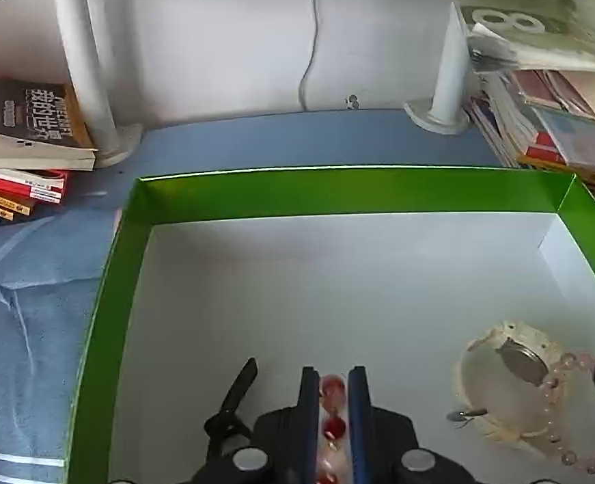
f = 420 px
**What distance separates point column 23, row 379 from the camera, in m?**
Approximately 0.210 m

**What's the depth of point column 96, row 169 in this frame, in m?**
Approximately 0.359 m

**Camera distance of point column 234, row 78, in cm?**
Approximately 42.1 cm

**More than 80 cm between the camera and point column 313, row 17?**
No

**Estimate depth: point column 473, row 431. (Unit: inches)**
Approximately 7.3 in

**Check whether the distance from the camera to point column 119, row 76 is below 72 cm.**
Yes

